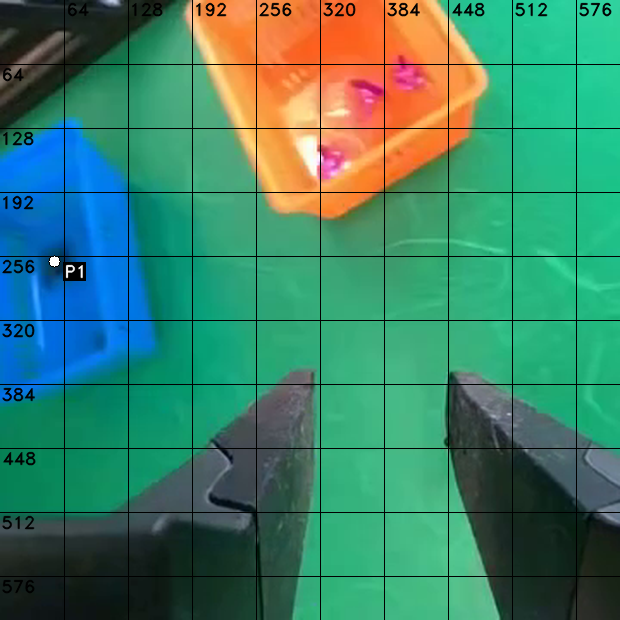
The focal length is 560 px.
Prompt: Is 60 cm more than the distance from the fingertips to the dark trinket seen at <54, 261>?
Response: yes

